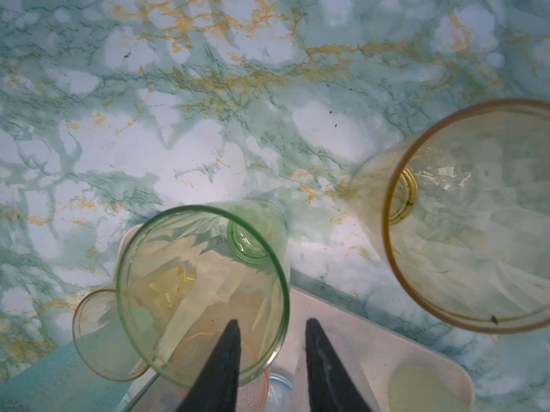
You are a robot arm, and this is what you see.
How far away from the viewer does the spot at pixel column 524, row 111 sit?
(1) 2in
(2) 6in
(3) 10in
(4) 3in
(4) 3in
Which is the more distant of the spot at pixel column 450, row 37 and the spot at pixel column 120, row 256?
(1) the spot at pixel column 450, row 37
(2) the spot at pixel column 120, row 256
(2) the spot at pixel column 120, row 256
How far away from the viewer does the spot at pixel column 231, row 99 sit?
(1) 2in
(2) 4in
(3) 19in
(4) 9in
(4) 9in
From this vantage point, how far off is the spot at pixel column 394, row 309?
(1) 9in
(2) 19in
(1) 9in
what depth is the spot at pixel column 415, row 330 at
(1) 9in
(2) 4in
(1) 9in
